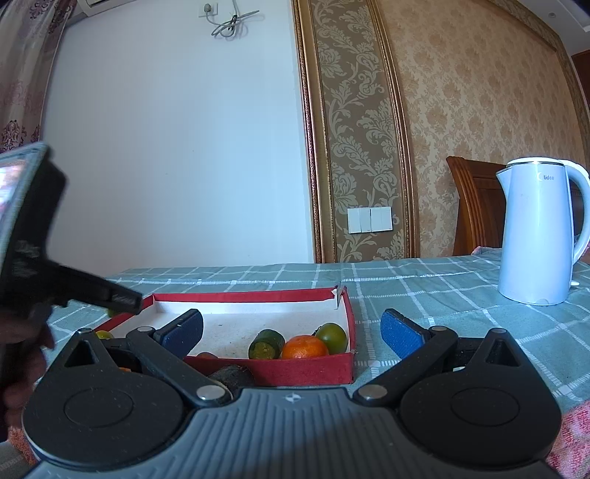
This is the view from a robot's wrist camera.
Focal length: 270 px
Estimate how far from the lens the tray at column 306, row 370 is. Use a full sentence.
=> The estimated depth of the tray at column 306, row 370 from the camera is 0.221 m.
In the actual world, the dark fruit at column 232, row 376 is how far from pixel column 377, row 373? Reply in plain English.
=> Straight-line distance, the dark fruit at column 232, row 376 to pixel column 377, row 373: 0.136 m.
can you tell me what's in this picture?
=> a black gripper is in front of a shallow red and white box with some fruit in it, on a surface covered with a checked cloth, with a light blue kettle off to the right.
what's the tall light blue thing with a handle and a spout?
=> it looks like an electric kettle.
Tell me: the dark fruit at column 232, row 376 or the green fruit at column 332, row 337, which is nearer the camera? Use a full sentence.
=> Of the dark fruit at column 232, row 376 and the green fruit at column 332, row 337, the lower depth value goes to the dark fruit.
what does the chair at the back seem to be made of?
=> it looks like it's made of brown wood.
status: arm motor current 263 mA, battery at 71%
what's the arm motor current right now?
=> the arm motor current is 263 mA.
